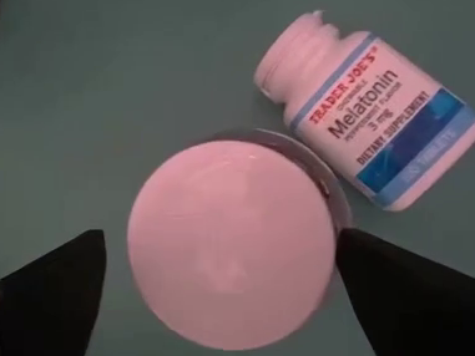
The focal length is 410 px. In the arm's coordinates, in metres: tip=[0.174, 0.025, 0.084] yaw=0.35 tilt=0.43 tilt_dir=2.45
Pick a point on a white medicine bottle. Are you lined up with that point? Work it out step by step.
White medicine bottle: pixel (384, 123)
Spot straight below the gripper: (223, 249)
Error right in the image ≈ 0.057 m
Error up in the image ≈ 0.043 m
Image right, in the arm's axes = (cos(yaw), sin(yaw)) = (cos(0.35), sin(0.35)) = (0.939, 0.343)
Image up, in the arm's axes = (-sin(yaw), cos(yaw)) = (-0.343, 0.939)
Move = error right × image right + error up × image up = 0.057 × (0.939, 0.343) + 0.043 × (-0.343, 0.939) = (0.039, 0.060) m
Goal = tip + move = (0.174, 0.025) + (0.039, 0.060) = (0.213, 0.085) m
Distance to move = √(0.039² + 0.060²) = 0.072 m
Lined up (within 0.02 m)? 0.072 ≥ 0.02, so no
